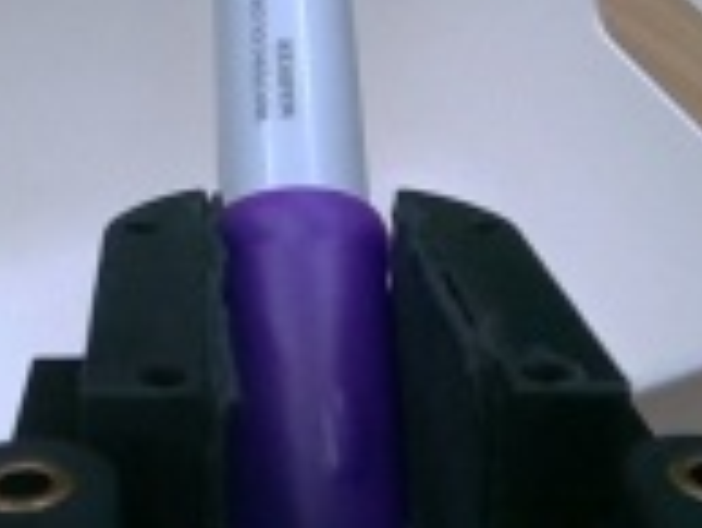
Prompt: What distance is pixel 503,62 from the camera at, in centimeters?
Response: About 33.1 cm.

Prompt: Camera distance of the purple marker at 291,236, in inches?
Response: About 3.8 in.

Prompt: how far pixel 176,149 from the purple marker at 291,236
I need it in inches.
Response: About 9.7 in.

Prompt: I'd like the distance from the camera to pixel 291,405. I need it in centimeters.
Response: About 9.1 cm.

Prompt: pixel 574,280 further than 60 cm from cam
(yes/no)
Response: No.

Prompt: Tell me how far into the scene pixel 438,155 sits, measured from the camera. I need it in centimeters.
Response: About 36.2 cm.

